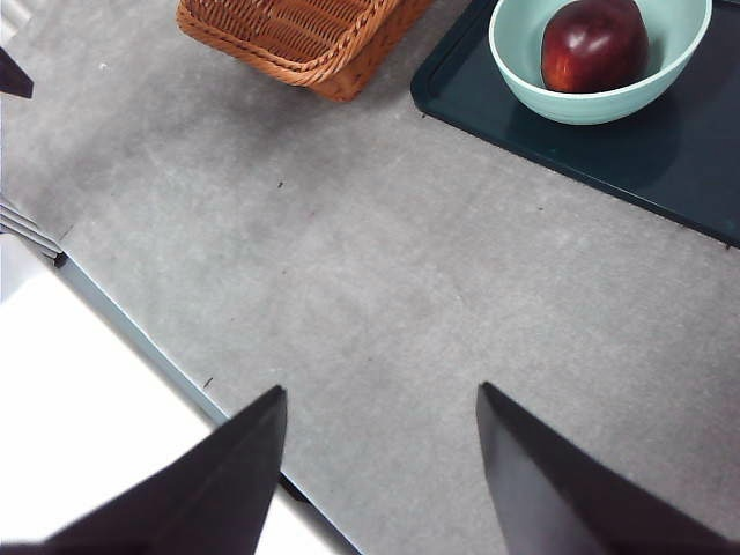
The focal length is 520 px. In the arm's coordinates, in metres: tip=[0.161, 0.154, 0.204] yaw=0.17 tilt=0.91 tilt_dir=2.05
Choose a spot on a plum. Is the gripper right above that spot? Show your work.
Plum: pixel (596, 45)
Spot straight below the gripper: (502, 484)
Error right in the image ≈ 0.084 m
Error up in the image ≈ 0.223 m
Image right, in the arm's axes = (cos(yaw), sin(yaw)) = (cos(0.17), sin(0.17)) = (0.986, 0.169)
Image up, in the arm's axes = (-sin(yaw), cos(yaw)) = (-0.169, 0.986)
Move = error right · image right + error up · image up = 0.084 · (0.986, 0.169) + 0.223 · (-0.169, 0.986) = (0.045, 0.234) m
New position = tip + move = (0.161, 0.154) + (0.045, 0.234) = (0.206, 0.388) m
Length of the move = √(0.045² + 0.234²) = 0.238 m
Lined up (within 0.02 m)? 0.238 ≥ 0.02, so no
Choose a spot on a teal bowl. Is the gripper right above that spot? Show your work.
Teal bowl: pixel (600, 106)
Spot straight below the gripper: (502, 484)
Error right in the image ≈ 0.080 m
Error up in the image ≈ 0.187 m
Image right, in the arm's axes = (cos(yaw), sin(yaw)) = (cos(0.17), sin(0.17)) = (0.986, 0.169)
Image up, in the arm's axes = (-sin(yaw), cos(yaw)) = (-0.169, 0.986)
Move = error right · image right + error up · image up = 0.080 · (0.986, 0.169) + 0.187 · (-0.169, 0.986) = (0.047, 0.198) m
New position = tip + move = (0.161, 0.154) + (0.047, 0.198) = (0.208, 0.352) m
Length of the move = √(0.047² + 0.198²) = 0.204 m
Lined up (within 0.02 m)? 0.204 ≥ 0.02, so no
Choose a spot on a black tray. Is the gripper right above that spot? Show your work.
Black tray: pixel (648, 150)
Spot straight below the gripper: (502, 484)
Error right in the image ≈ 0.107 m
Error up in the image ≈ 0.187 m
Image right, in the arm's axes = (cos(yaw), sin(yaw)) = (cos(0.17), sin(0.17)) = (0.986, 0.169)
Image up, in the arm's axes = (-sin(yaw), cos(yaw)) = (-0.169, 0.986)
Move = error right · image right + error up · image up = 0.107 · (0.986, 0.169) + 0.187 · (-0.169, 0.986) = (0.074, 0.202) m
New position = tip + move = (0.161, 0.154) + (0.074, 0.202) = (0.235, 0.356) m
Length of the move = √(0.074² + 0.202²) = 0.215 m
Lined up (within 0.02 m)? 0.215 ≥ 0.02, so no
